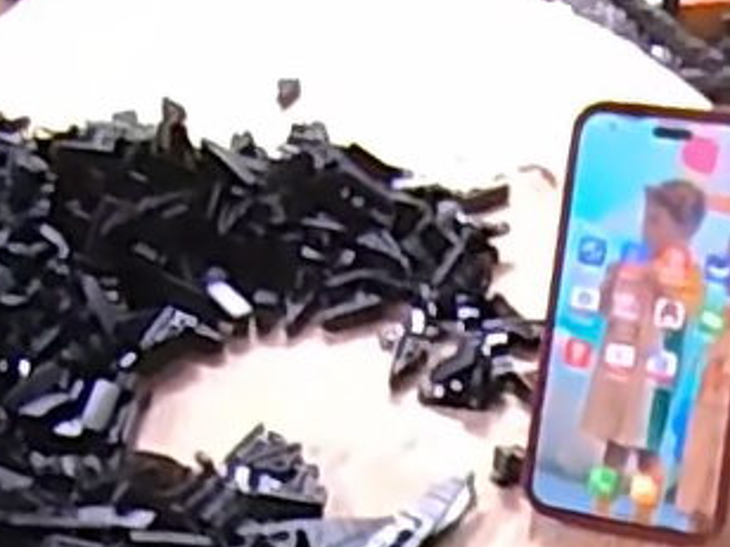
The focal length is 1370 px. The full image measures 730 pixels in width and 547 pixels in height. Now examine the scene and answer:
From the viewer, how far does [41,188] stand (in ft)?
2.22

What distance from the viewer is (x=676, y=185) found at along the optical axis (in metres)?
0.51

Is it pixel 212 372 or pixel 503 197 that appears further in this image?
pixel 503 197

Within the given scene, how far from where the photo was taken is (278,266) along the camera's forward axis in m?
0.67

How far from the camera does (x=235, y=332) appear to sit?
25.40 inches

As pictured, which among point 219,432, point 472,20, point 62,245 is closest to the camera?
point 219,432

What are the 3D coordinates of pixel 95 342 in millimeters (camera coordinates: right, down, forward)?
(-121, 31, 618)

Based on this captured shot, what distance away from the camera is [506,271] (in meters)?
0.66

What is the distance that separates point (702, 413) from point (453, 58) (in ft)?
1.50

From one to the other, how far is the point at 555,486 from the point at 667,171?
0.13 m

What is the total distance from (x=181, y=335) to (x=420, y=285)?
0.380 feet

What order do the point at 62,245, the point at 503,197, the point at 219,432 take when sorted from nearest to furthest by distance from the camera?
the point at 219,432 → the point at 62,245 → the point at 503,197

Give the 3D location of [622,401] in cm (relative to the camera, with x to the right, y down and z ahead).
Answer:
(9.7, 4.8, 51.8)

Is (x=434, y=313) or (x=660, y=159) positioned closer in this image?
(x=660, y=159)

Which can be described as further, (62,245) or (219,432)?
(62,245)

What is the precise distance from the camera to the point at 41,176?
0.68 metres

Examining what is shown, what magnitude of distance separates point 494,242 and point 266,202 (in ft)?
0.38

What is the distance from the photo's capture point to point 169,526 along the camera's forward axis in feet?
1.65

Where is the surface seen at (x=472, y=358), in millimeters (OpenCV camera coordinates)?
(47, 37, 593)

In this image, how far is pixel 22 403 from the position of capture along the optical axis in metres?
0.58

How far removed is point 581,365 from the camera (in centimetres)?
52.2

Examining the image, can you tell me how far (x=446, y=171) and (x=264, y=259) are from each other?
143 millimetres

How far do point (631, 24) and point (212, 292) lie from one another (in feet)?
5.40
